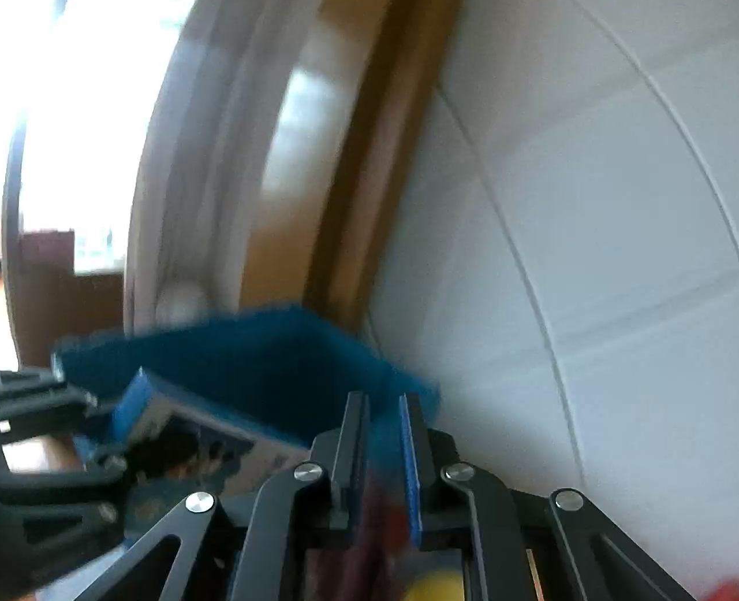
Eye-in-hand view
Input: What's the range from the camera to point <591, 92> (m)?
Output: It's 0.505 metres away.
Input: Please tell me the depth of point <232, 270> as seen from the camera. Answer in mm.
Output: I'd estimate 1399 millimetres.
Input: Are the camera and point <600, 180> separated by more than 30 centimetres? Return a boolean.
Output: True
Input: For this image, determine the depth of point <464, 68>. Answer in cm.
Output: 68.2 centimetres or so.
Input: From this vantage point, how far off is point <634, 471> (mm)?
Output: Approximately 492 millimetres.
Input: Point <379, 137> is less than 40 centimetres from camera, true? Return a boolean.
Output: False
